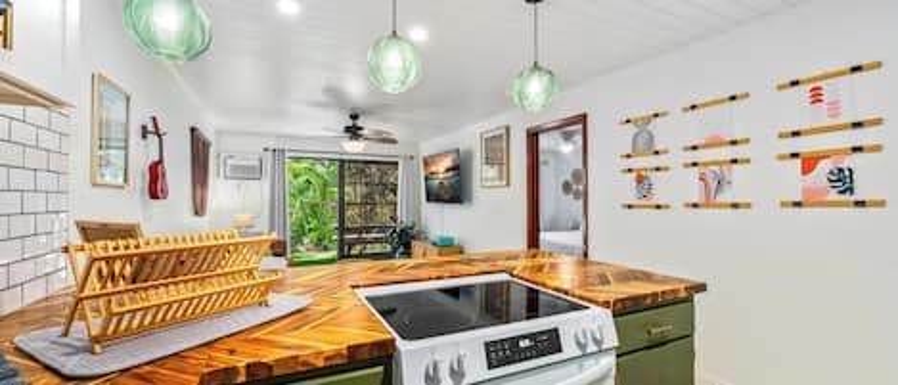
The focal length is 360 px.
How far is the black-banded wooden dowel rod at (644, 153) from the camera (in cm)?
242.2
